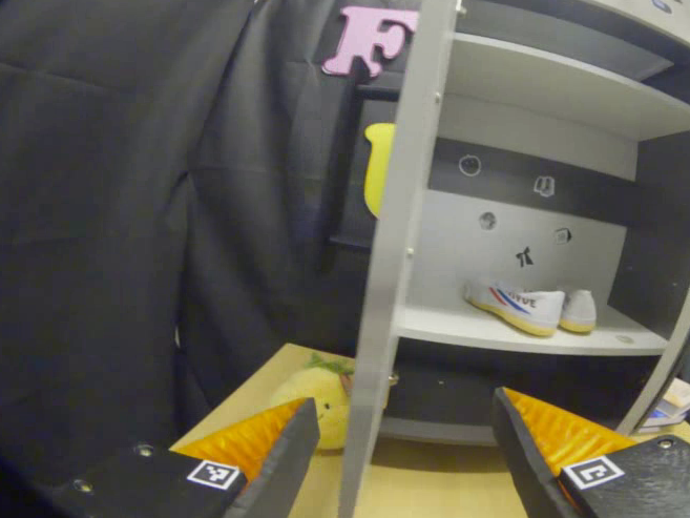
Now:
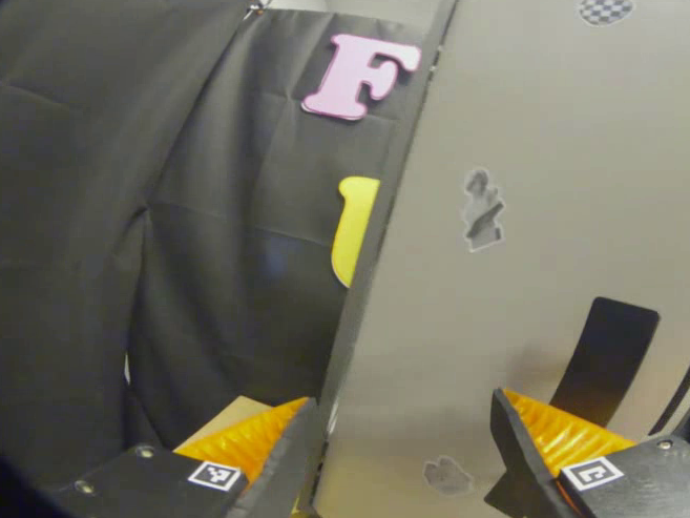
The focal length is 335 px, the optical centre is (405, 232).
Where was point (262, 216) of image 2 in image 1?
[298, 168]
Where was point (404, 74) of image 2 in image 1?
[410, 34]
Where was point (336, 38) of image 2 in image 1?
[345, 10]
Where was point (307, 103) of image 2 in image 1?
[327, 67]
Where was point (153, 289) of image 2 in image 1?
[200, 247]
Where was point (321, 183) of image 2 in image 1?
[349, 133]
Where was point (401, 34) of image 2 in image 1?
[403, 2]
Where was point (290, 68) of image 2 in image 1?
[307, 39]
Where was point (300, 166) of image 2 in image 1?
[328, 121]
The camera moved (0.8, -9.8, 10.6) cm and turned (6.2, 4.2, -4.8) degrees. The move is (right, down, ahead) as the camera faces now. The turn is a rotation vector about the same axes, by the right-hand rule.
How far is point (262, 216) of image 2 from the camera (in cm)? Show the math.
Same point in image 1: (298, 168)
Lens distortion: too large to triangulate
Estimated depth ~ 83.4 cm
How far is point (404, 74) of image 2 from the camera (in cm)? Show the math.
Same point in image 1: (410, 34)
Lens distortion: too large to triangulate
Estimated depth ~ 89.1 cm
